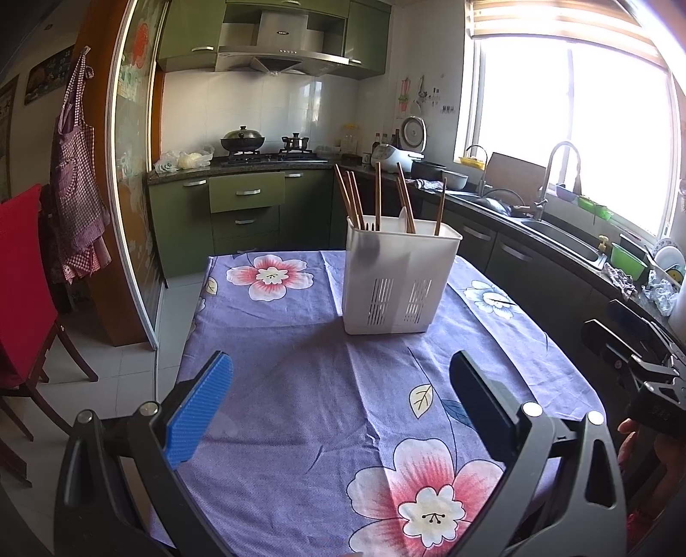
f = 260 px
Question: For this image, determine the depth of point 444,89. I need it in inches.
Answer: around 52.5 in

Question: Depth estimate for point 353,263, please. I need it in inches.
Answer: around 12.2 in

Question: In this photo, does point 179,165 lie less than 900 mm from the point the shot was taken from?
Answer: no

